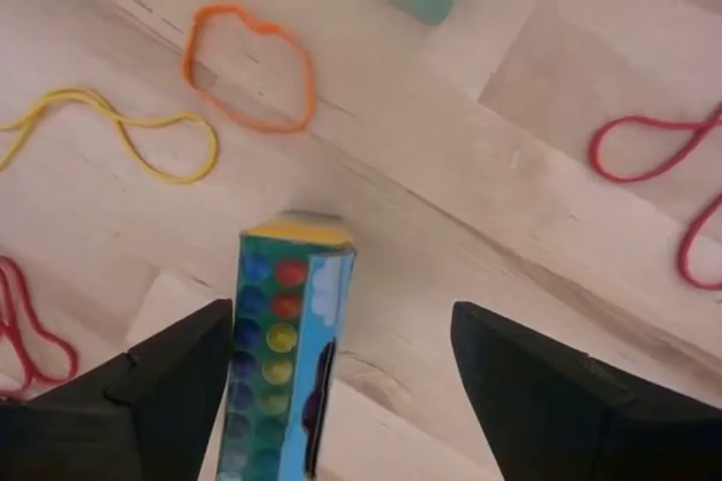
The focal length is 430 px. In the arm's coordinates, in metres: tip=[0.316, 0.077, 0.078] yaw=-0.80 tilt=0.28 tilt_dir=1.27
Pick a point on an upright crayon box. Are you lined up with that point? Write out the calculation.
Upright crayon box: at (285, 350)
Spot straight below the gripper: (359, 260)
Offset right in the image ≈ -0.016 m
Offset up in the image ≈ -0.008 m
Image right, in the arm's axes = (cos(yaw), sin(yaw)) = (cos(-0.80), sin(-0.80)) = (0.697, -0.717)
Image up, in the arm's axes = (-sin(yaw), cos(yaw)) = (0.717, 0.697)
Move = offset right * image right + offset up * image up = -0.016 * (0.697, -0.717) + (-0.008) * (0.717, 0.697) = (-0.017, 0.006) m
Goal = tip + move = (0.316, 0.077) + (-0.017, 0.006) = (0.299, 0.083) m
Distance to move = sqrt((-0.017)^2 + 0.006^2) = 0.018 m
Lined up (within 0.02 m)? 0.018 < 0.02, so yes
